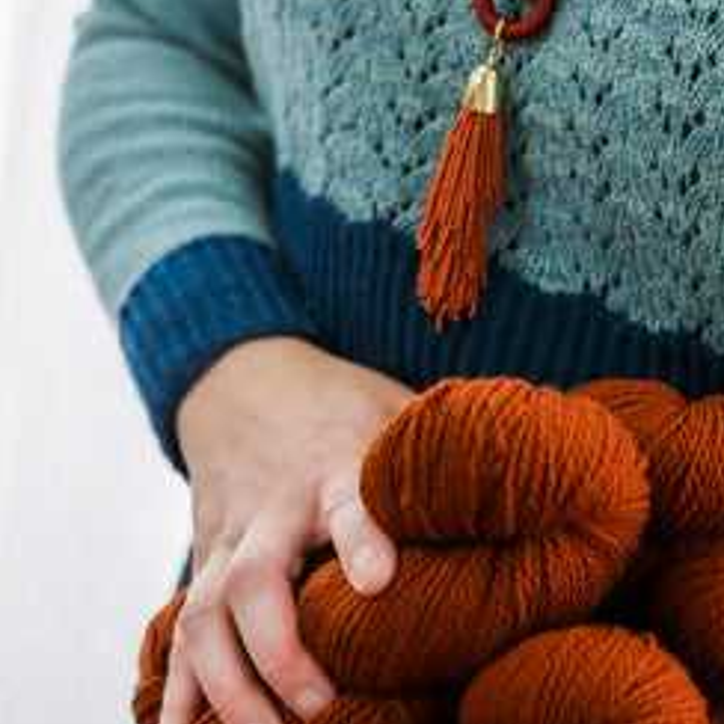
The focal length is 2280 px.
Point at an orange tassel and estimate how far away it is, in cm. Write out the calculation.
Location: (464, 203)
Opposite edges: (440, 327), (488, 63)
Size in pixels = √((488 - 440)² + (327 - 63)²) = 268 px
Actual size ≈ 9.6 cm
Depth = focal length · actual size / size in pixels = 2280 · 9.6 / 268 = 81.7 cm
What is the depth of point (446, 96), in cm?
84.6
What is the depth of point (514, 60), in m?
0.822
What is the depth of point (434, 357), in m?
0.880
